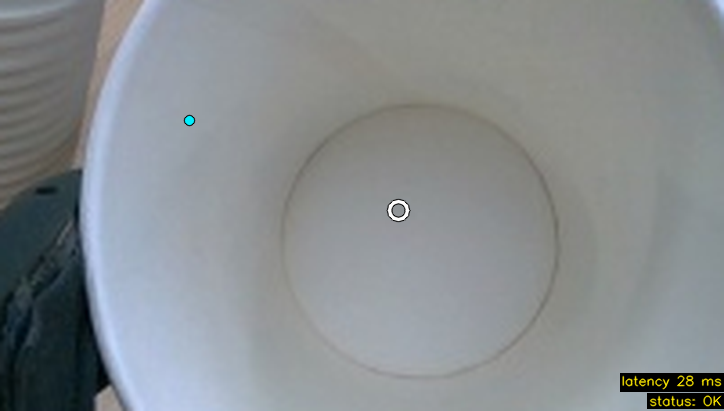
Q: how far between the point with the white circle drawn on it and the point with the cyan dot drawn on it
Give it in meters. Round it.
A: roughly 0.05 metres
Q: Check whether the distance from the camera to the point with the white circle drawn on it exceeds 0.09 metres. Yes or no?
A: yes
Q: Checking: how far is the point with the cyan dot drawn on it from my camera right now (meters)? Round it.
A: roughly 0.09 metres
